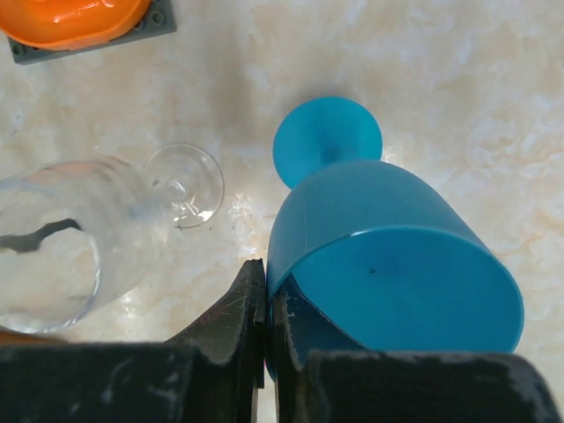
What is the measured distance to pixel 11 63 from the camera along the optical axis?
29.8 cm

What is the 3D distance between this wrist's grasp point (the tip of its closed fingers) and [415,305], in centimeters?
6.4

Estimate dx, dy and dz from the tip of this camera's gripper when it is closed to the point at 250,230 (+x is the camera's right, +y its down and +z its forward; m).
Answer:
(-0.020, -0.006, 0.164)

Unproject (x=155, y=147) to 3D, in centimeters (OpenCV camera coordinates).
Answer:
(-10.1, -5.1, 30.4)

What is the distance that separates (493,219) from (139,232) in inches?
10.34

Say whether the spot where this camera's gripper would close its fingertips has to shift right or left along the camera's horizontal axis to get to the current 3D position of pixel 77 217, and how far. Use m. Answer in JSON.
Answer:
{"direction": "left", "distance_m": 0.067}

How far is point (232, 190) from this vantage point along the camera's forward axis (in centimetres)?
30.7

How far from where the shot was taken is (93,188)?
0.486 feet

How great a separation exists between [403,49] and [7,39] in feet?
0.996

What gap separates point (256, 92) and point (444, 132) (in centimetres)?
14.5

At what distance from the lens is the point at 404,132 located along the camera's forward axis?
0.289 m

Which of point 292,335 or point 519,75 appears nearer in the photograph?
point 292,335

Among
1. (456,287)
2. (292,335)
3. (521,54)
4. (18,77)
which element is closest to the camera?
(292,335)

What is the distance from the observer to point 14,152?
0.313m

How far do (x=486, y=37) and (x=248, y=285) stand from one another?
0.267m

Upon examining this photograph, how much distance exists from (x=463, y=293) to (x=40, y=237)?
6.20 inches

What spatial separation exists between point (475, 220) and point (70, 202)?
281mm

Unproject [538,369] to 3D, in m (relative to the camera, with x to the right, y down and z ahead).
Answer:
(0.219, 0.135, 0.321)

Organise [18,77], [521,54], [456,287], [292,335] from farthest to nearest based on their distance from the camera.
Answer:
[18,77], [521,54], [456,287], [292,335]

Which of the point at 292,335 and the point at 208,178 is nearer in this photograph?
the point at 292,335

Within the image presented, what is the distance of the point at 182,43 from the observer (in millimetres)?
286

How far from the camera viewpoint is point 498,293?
5.13 inches

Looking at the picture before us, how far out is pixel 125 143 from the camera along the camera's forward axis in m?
0.305

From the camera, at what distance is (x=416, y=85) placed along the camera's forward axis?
0.281 meters

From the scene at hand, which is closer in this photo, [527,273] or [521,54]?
[521,54]

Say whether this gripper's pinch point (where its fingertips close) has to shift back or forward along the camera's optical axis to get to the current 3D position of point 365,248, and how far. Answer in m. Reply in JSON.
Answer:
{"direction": "forward", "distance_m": 0.020}

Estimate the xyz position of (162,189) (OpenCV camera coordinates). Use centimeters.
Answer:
(-9.8, -1.8, 31.0)
